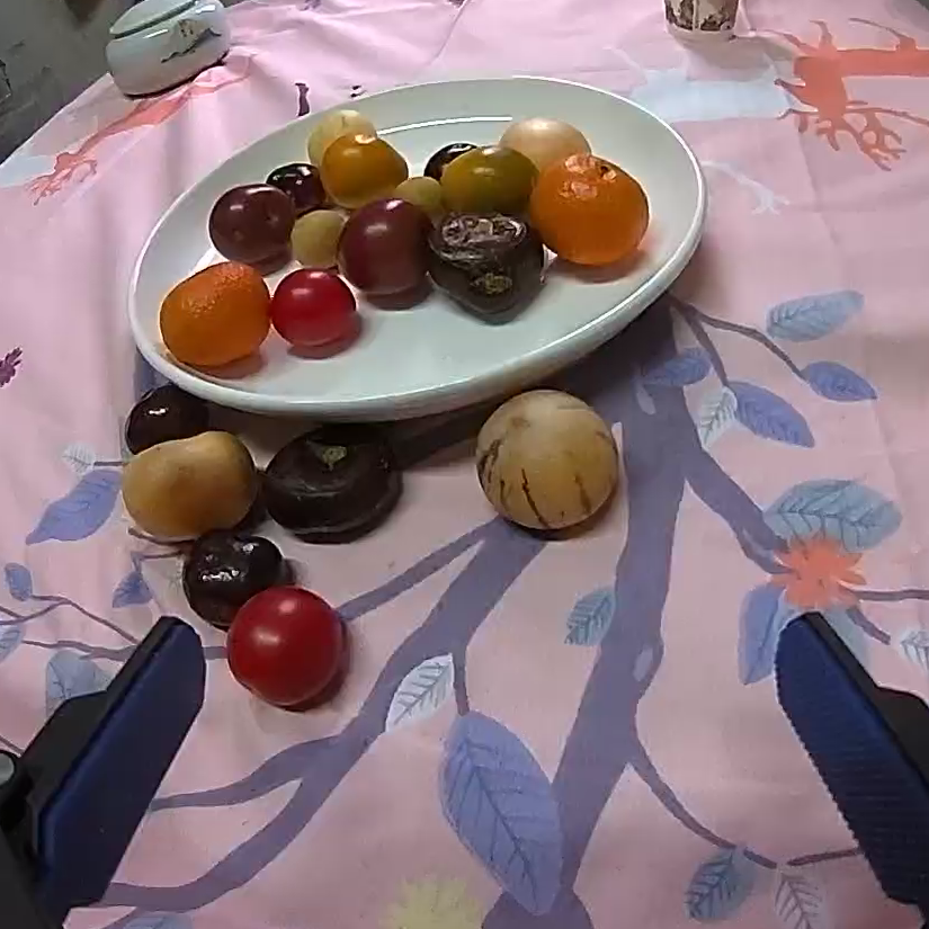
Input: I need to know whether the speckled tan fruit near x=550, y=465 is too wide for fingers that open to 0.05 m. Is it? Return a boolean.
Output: false
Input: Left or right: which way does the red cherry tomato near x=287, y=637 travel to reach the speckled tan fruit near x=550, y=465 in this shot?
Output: right
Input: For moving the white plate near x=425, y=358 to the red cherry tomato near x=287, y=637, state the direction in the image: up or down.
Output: down
